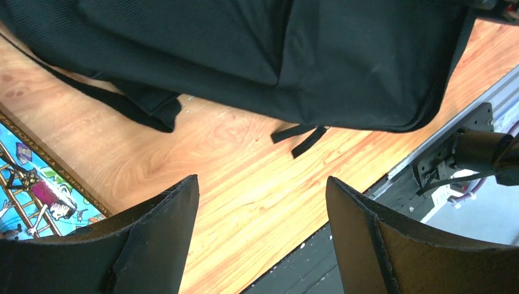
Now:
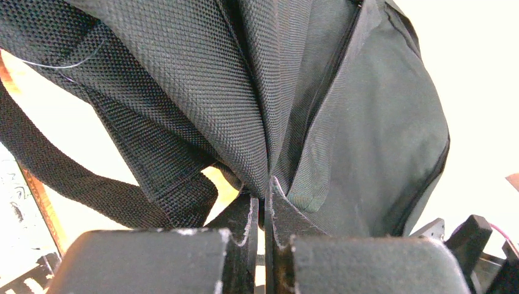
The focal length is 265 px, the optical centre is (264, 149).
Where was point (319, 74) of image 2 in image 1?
out of view
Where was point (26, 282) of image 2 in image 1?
hidden
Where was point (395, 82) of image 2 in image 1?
out of view
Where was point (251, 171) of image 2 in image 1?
moved
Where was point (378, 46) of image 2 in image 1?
out of view
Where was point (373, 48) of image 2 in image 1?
out of view
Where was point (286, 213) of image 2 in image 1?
on the gripper
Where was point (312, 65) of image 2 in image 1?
out of view
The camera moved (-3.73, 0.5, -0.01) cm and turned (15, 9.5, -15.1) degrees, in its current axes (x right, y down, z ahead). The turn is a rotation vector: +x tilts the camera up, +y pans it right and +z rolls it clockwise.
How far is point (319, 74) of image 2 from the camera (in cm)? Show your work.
Same point in image 1: out of view, so can't triangulate
Estimated depth ≈ 24.4 cm
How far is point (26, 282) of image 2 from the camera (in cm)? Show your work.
Same point in image 1: hidden, so can't triangulate
Estimated depth ≈ 17.3 cm
